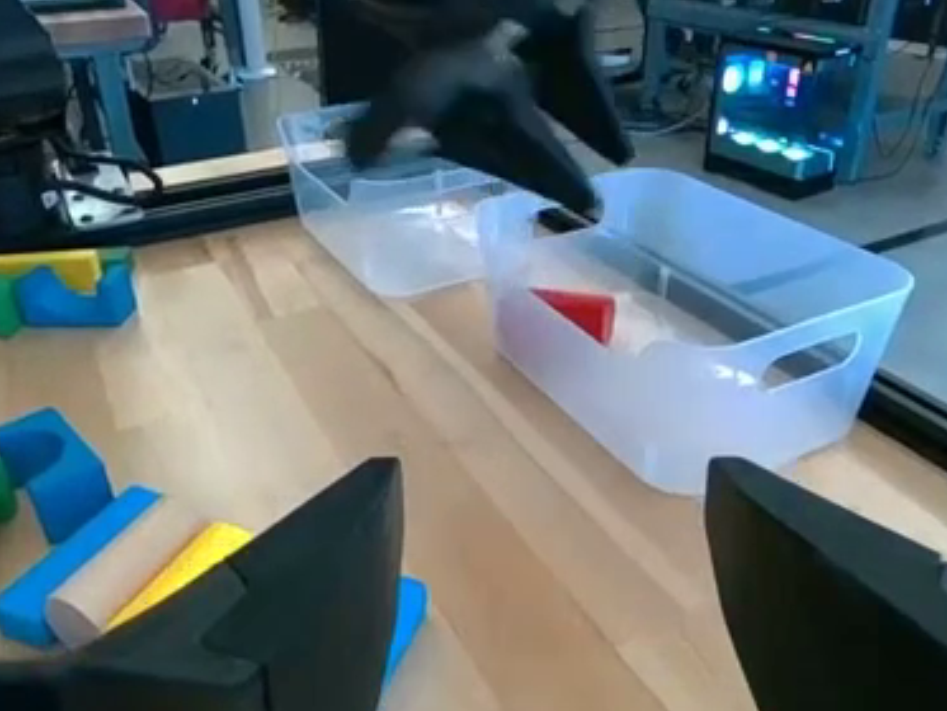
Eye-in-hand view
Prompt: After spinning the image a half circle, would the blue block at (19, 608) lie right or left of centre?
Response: right

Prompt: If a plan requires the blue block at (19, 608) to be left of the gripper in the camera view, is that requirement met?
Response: yes

